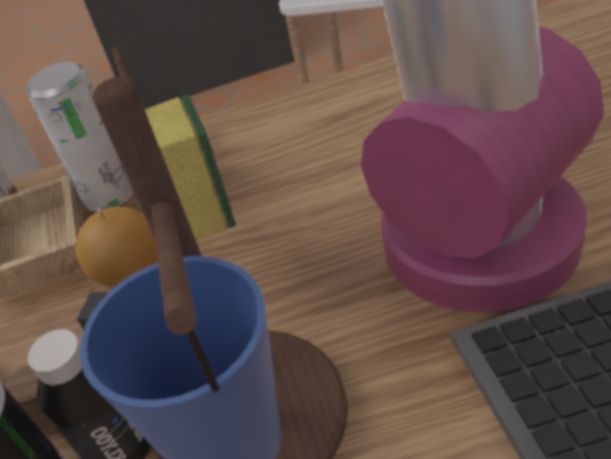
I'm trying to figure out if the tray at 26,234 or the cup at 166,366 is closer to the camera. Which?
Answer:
cup
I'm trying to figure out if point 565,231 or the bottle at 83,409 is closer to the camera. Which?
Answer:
bottle at 83,409
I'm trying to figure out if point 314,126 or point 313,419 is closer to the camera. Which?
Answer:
point 313,419
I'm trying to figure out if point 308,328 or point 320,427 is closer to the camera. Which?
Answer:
point 320,427
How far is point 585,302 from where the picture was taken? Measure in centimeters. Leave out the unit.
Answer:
45.7
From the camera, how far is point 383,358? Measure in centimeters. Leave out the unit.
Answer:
46.6
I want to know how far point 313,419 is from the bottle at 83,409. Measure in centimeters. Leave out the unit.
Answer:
14.0
